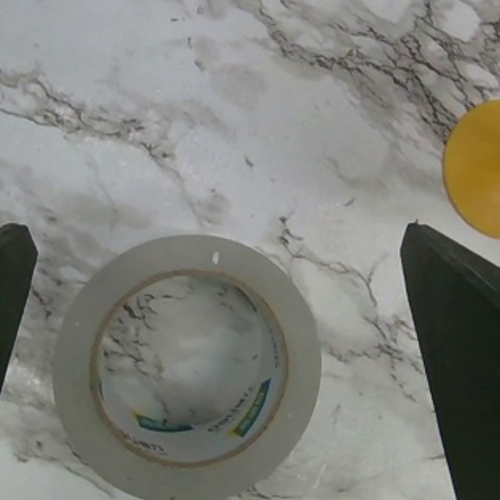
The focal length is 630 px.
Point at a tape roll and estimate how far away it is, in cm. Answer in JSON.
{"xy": [214, 460], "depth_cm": 25.2}
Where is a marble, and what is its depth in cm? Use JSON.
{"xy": [132, 7], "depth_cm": 31.1}
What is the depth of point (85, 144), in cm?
30.1
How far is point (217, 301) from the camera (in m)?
0.302
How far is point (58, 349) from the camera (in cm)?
24.7
